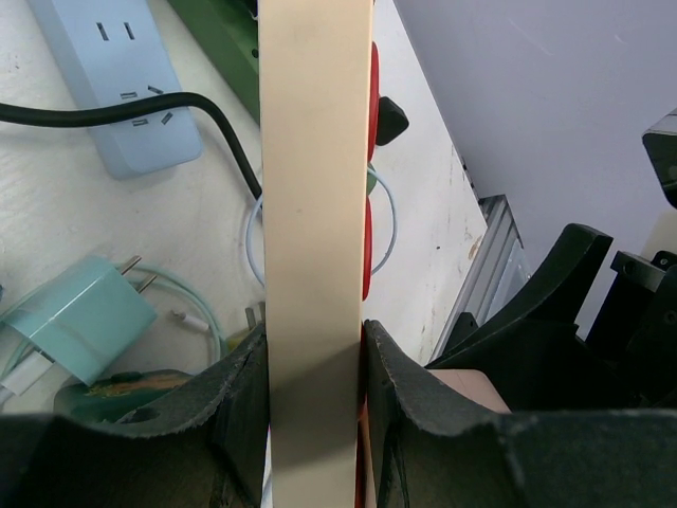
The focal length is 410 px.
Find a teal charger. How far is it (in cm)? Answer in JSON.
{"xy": [79, 318], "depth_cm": 17.2}
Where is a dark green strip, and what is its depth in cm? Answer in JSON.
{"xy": [217, 43], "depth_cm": 24.4}
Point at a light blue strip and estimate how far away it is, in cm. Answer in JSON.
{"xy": [116, 85], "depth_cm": 18.9}
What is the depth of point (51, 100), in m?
0.193
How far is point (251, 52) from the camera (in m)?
0.244
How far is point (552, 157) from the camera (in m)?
0.513
